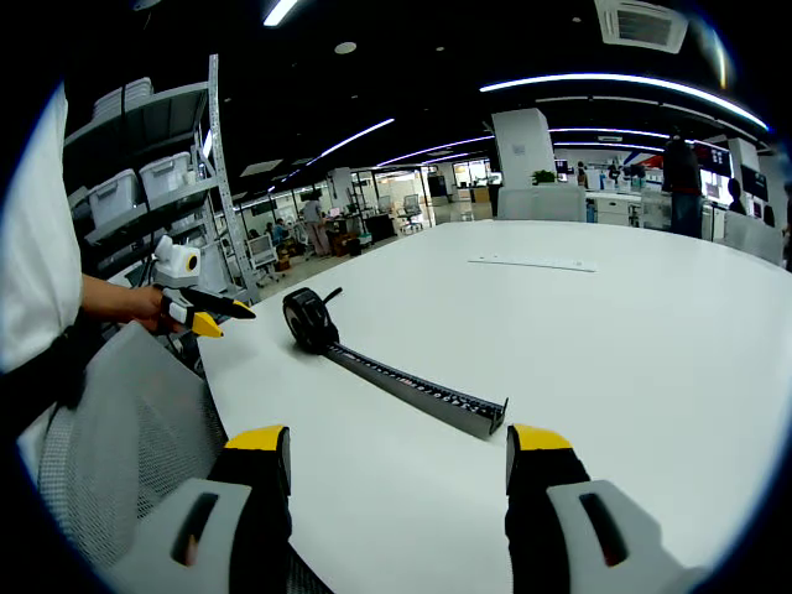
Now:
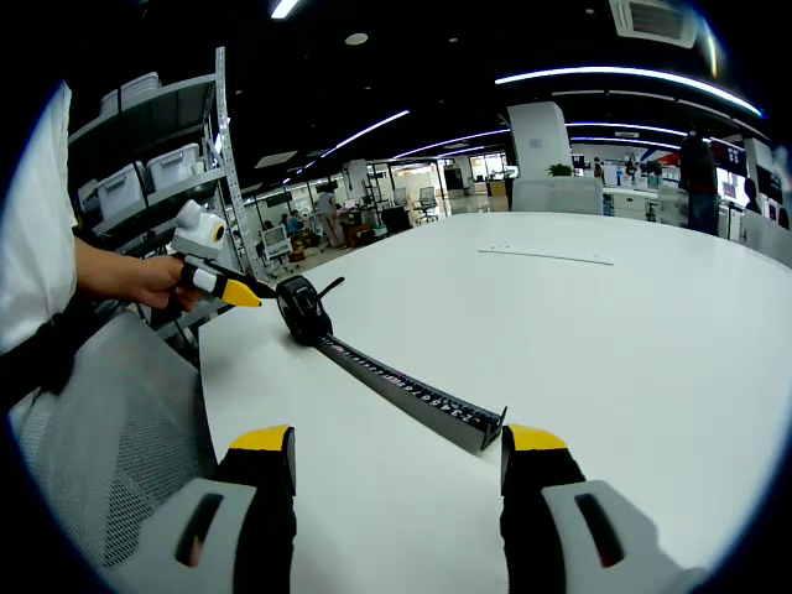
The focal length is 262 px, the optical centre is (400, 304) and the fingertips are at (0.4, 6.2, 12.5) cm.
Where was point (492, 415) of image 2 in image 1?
[496, 406]
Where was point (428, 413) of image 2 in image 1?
[439, 408]
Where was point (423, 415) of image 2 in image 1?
[434, 409]
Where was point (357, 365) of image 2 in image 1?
[368, 370]
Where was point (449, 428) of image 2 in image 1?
[459, 419]
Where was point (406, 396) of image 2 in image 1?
[418, 395]
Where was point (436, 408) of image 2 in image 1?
[446, 403]
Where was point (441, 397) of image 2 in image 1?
[450, 394]
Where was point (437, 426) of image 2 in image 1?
[446, 417]
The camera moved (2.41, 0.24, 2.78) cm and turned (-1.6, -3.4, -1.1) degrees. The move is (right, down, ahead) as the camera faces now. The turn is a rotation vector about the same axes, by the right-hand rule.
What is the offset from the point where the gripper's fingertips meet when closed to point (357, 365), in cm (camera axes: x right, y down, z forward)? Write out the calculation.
In image 1: (368, 370)
Lens distortion: small
With the camera's turn undone = (368, 370) rotated by (1.6, 3.4, 1.1) degrees = (383, 361)
Parallax in x = 383 − 357 = 26 px
Pixels from centre = 383 − 400 = -17 px
Depth = (focal length × move right − pixels from centre × move ahead) ÷ parallax = (262 × 2.41 − (-17) × 2.78) ÷ 26 = (631.42 − (-47.26)) ÷ 26 = 678.68 ÷ 26 = 26.1 cm
Right of the camera ≈ -4.5 cm
Down from the camera ≈ 6.3 cm
Offset = (right, down, depth) − fingertips = (-4.5, 6.3, 26.1) − (0.4, 6.2, 12.5) = (-4.9, 0.1, 13.6) cm
Between the fingers? no
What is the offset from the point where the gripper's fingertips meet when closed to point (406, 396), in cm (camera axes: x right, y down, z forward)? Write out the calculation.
In image 1: (418, 395)
Lens distortion: small
With the camera's turn undone = (418, 395) rotated by (1.6, 3.4, 1.1) degrees = (432, 388)
Parallax in x = 432 − 406 = 26 px
Pixels from centre = 432 − 400 = 32 px
Depth = (focal length × move right − pixels from centre × move ahead) ÷ parallax = (262 × 2.41 − 32 × 2.78) ÷ 26 = (631.42 − 88.96) ÷ 26 = 542.46 ÷ 26 = 20.9 cm
Right of the camera ≈ 0.5 cm
Down from the camera ≈ 7.6 cm
Offset = (right, down, depth) − fingertips = (0.5, 7.6, 20.9) − (0.4, 6.2, 12.5) = (0.1, 1.4, 8.4) cm
Between the fingers? no
